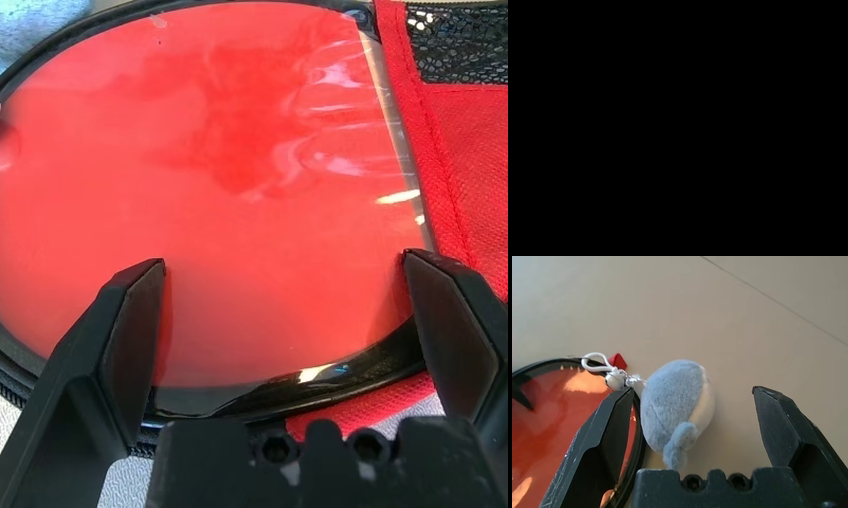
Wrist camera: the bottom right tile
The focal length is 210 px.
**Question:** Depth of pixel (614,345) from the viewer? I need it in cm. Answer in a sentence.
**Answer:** Relative to the camera, pixel (614,345) sits at a depth of 26.2 cm.

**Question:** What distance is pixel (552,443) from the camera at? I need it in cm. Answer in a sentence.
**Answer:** The distance between the lens and pixel (552,443) is 20.0 cm.

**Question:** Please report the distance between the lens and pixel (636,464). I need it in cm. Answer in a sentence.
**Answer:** The range from the camera to pixel (636,464) is 19.8 cm.

